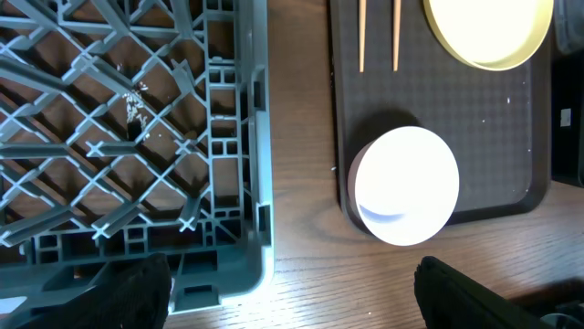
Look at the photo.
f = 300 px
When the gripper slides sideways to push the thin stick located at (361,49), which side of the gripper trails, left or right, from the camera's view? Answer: left
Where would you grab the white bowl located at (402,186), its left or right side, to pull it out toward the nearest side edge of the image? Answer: right
